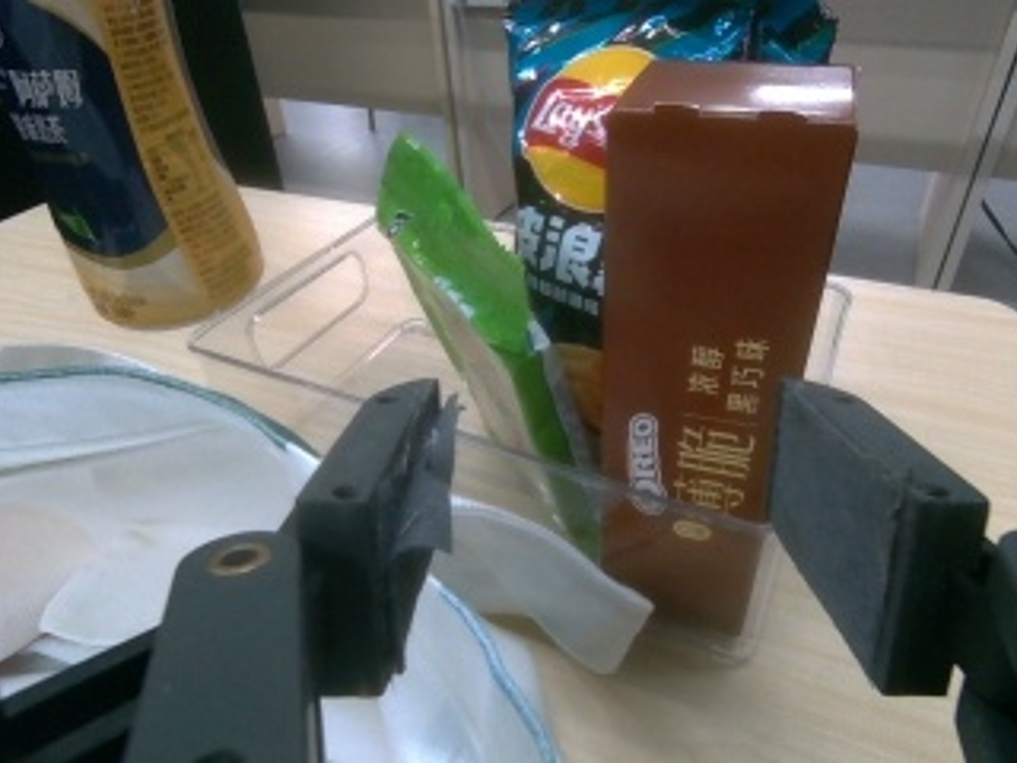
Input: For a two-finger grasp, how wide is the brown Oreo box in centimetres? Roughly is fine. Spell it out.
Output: Five centimetres
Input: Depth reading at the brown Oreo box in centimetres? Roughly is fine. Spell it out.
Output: Fifteen centimetres
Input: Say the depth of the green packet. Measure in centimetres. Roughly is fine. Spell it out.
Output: Twenty-one centimetres
